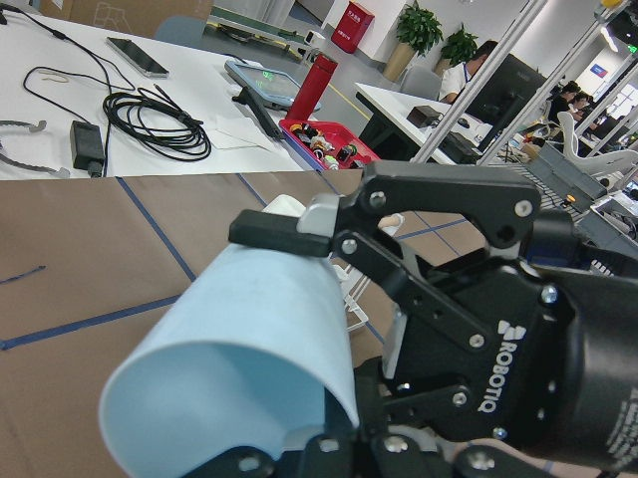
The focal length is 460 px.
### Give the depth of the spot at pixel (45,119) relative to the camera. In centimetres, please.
83 centimetres

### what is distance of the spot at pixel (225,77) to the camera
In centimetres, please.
140 centimetres

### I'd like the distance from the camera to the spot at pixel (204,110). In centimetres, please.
117 centimetres

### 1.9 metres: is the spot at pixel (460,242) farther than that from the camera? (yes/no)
no

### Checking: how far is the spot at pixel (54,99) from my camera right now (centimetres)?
89 centimetres

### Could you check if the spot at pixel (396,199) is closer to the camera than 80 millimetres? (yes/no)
no

